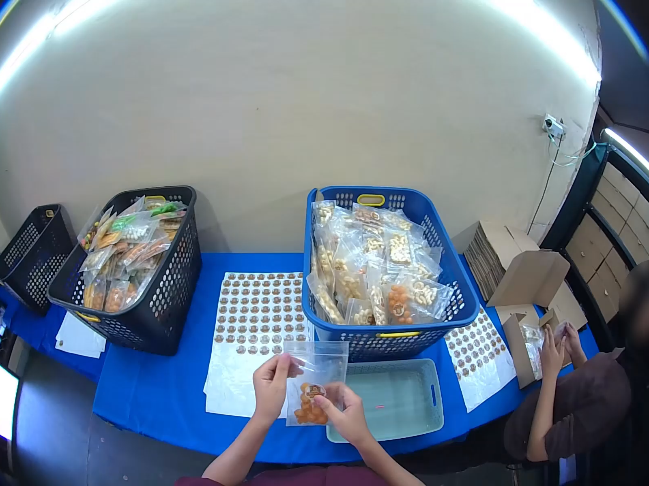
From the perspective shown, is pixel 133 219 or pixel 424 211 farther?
pixel 424 211

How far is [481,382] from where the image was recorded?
656 mm

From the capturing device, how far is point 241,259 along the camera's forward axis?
103.2cm

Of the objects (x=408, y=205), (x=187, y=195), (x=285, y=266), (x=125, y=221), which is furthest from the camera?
(x=285, y=266)

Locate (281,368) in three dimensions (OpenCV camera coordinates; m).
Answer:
(-0.064, 0.191, 0.340)

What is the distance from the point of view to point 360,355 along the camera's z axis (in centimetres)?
64.4

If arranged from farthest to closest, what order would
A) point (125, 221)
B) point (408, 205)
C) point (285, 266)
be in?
1. point (285, 266)
2. point (408, 205)
3. point (125, 221)

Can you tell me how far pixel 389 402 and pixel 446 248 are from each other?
0.497m

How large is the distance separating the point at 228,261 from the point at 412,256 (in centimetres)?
74.1

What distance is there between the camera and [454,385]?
0.614 metres

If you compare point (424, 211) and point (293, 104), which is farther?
point (424, 211)

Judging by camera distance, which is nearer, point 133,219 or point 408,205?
point 133,219

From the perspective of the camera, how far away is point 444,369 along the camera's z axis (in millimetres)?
661

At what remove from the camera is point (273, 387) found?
322mm

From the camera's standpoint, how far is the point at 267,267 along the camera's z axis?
1.008 m

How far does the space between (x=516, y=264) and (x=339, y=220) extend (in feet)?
2.373

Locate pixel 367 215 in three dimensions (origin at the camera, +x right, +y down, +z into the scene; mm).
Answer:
(141, -90, 811)

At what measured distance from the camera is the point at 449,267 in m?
0.680

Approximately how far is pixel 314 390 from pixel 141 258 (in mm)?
638

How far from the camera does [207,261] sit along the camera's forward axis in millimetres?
993

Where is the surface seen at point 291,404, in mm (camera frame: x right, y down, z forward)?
(-51, 265, 343)

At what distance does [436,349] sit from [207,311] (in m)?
0.811

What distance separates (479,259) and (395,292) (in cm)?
66.7
